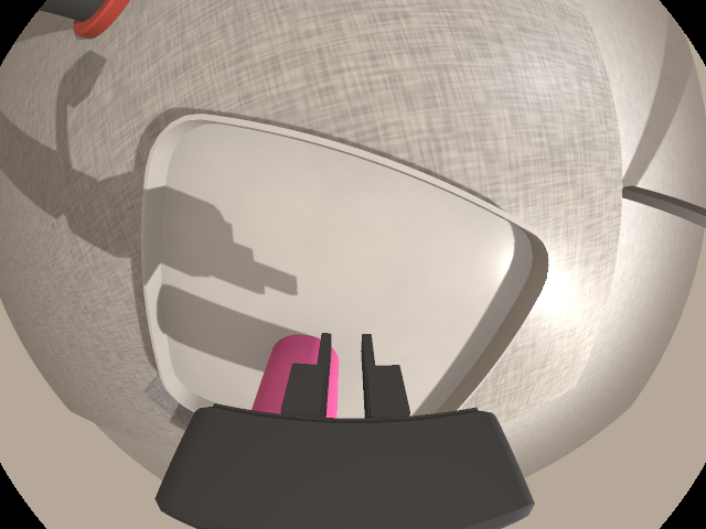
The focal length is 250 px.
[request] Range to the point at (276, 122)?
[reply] about 13.1 cm
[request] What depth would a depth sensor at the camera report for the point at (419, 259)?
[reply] about 16.2 cm
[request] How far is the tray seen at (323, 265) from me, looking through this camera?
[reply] about 16.2 cm
